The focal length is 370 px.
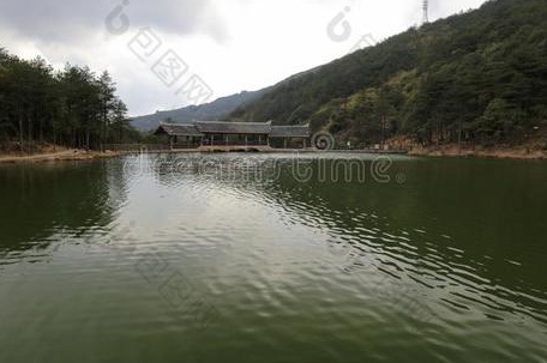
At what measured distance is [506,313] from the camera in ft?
23.8

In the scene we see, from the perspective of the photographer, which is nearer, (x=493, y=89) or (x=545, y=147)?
(x=545, y=147)

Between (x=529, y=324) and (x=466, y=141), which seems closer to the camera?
(x=529, y=324)

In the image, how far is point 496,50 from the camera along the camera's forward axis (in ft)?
244

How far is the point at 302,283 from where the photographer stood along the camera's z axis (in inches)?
341

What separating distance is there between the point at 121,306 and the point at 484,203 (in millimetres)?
17088

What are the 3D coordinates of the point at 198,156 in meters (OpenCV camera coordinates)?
(-11.76, -3.99, 57.29)

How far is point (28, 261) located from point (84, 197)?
10.1m

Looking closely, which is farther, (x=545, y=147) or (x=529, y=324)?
(x=545, y=147)

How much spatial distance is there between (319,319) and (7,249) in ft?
30.9

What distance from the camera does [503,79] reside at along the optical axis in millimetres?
59446

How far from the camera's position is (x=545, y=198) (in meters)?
19.3

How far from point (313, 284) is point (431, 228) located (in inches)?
272

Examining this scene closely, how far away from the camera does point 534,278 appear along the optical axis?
9024 mm

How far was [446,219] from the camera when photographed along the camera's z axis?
1471 cm

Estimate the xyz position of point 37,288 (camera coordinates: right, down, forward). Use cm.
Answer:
(-518, 233, 812)

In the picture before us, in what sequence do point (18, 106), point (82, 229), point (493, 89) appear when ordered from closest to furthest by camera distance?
point (82, 229), point (18, 106), point (493, 89)

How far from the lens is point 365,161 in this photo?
49.1 metres

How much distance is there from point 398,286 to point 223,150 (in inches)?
2582

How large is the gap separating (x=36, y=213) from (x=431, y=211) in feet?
55.3

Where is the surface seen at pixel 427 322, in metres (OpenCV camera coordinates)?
(2.77, 2.54, 6.88)

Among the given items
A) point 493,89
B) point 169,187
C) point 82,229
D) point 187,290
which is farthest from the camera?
point 493,89

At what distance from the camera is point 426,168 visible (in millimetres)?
37510
